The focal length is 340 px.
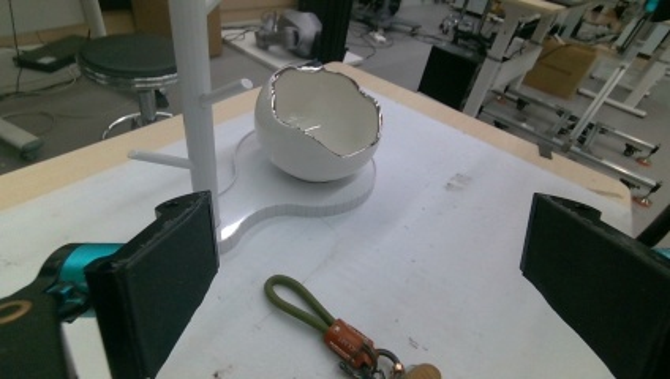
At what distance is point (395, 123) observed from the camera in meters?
0.54

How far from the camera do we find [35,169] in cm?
35.8

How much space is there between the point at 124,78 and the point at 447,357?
41.36 inches

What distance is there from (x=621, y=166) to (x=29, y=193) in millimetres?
2524

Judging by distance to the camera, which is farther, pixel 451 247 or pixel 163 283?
pixel 451 247

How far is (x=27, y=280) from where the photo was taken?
255mm

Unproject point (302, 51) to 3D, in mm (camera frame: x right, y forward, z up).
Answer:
(-220, 2307, 932)

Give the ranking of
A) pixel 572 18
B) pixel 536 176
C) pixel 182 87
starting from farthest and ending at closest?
1. pixel 572 18
2. pixel 536 176
3. pixel 182 87

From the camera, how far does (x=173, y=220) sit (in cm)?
7.1

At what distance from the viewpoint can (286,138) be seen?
315 mm

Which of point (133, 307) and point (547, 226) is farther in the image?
point (547, 226)

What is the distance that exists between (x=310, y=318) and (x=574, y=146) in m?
2.16

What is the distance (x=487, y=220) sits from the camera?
398mm

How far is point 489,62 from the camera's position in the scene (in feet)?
6.10

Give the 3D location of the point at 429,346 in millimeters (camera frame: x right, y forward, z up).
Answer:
(73, 267, -123)

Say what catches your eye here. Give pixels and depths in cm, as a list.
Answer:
- keychain (335, 327): 25.3 cm

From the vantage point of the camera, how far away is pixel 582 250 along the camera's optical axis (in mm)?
71

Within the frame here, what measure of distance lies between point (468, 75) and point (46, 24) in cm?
210.0
